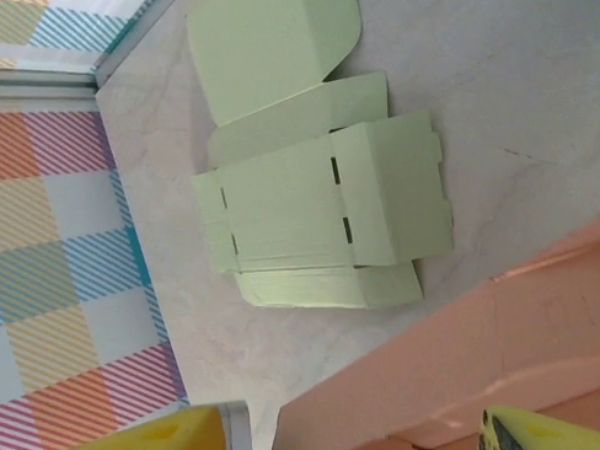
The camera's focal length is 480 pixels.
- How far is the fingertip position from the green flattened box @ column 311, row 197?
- approximately 297 mm
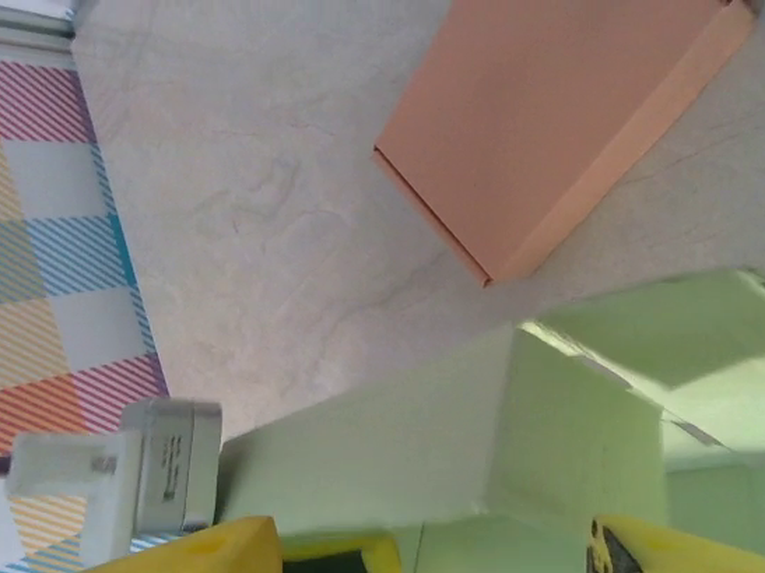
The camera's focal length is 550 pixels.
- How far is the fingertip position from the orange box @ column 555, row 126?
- approximately 197 mm
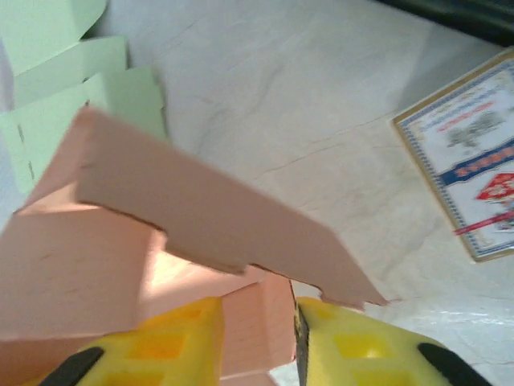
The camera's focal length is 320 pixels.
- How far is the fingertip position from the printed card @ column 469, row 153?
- approximately 132 mm
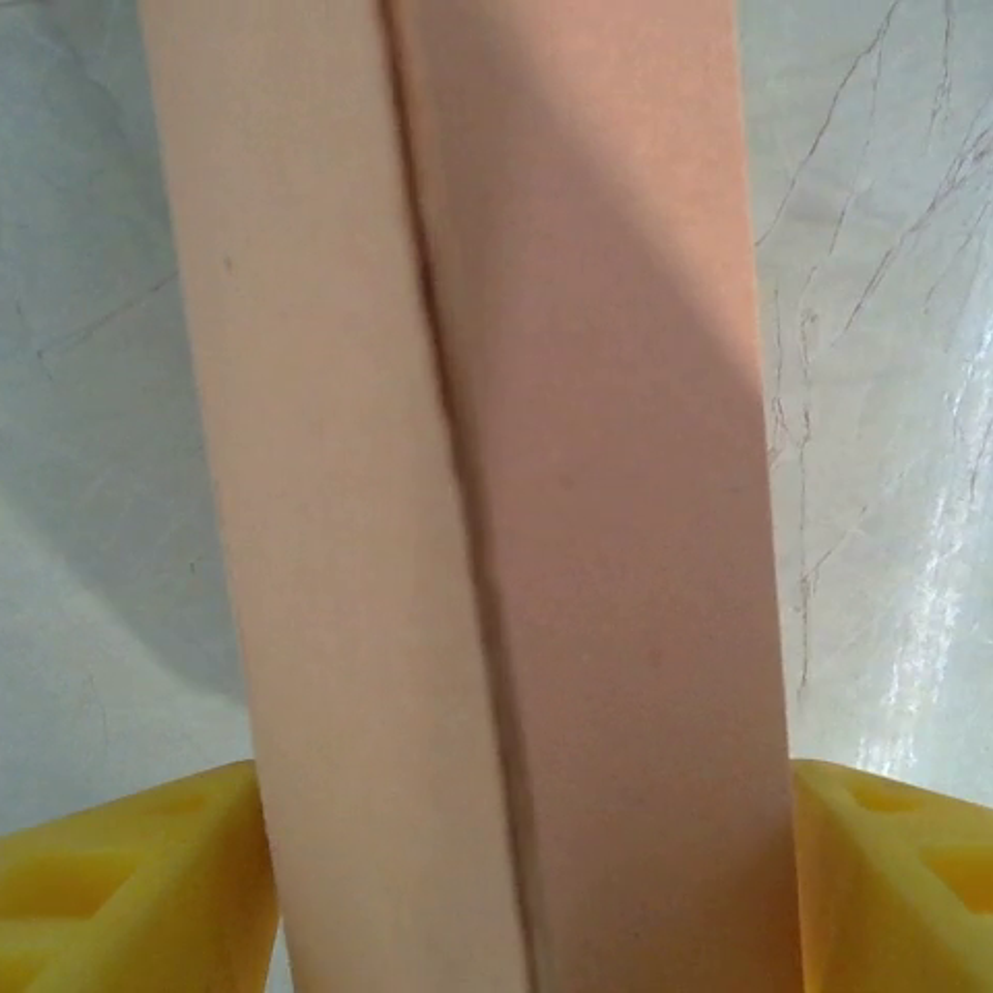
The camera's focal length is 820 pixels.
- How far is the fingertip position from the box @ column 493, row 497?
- approximately 48 mm
